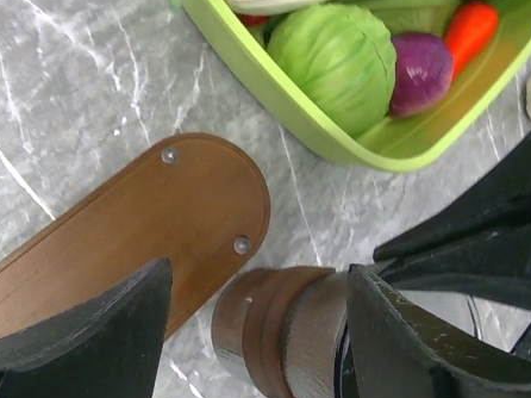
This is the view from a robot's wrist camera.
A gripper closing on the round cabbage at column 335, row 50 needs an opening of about 9 centimeters.
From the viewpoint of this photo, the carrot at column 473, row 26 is 43 centimeters away.
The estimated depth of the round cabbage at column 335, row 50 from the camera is 29 centimeters.
